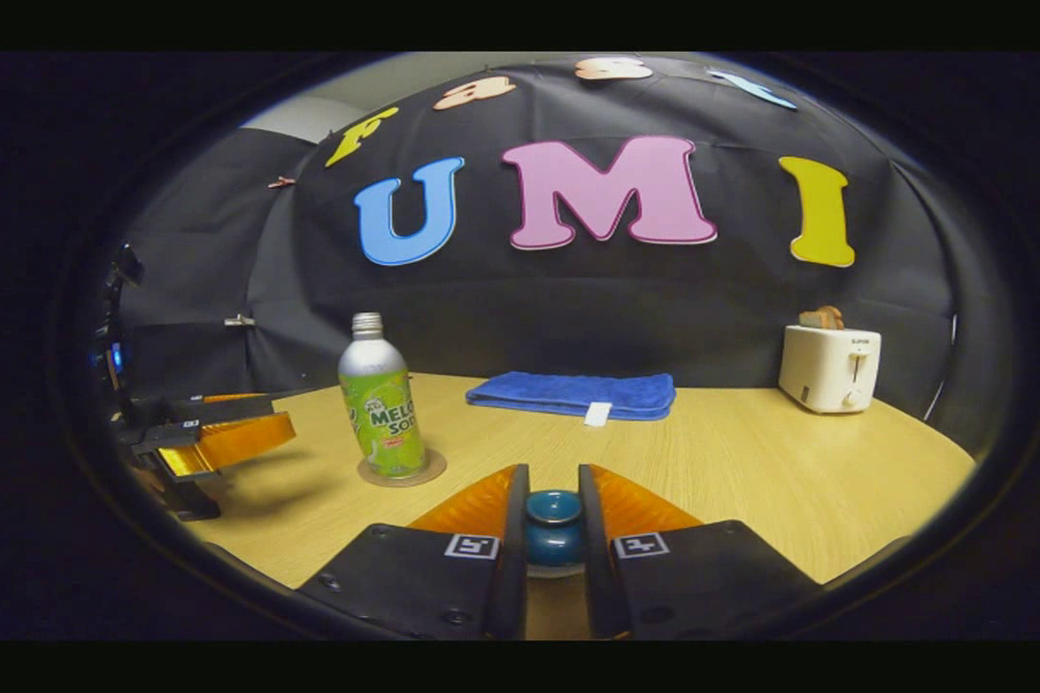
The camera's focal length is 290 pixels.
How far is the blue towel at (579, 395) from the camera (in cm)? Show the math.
True span ≈ 35.1 cm
Opposite edges: (466, 393), (674, 397)
Apparent span = √((674 - 466)² + (397 - 393)²) = 208 px
Depth = focal length · true span / apparent span = 290 · 35.1 / 208 = 48.9 cm
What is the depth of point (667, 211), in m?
0.397
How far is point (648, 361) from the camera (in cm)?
53.3
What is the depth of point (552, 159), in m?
0.395
